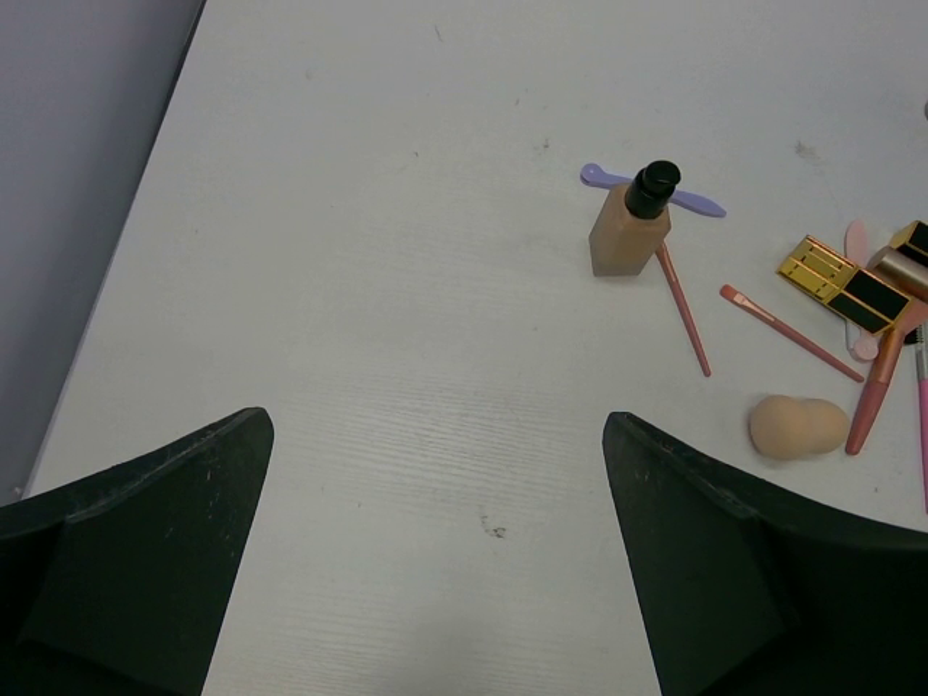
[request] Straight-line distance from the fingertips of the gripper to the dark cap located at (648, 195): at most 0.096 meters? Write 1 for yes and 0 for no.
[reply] 0
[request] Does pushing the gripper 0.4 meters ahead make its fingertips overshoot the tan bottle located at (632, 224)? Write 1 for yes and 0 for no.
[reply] 1
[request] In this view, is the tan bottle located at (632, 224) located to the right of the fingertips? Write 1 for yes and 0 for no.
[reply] 1
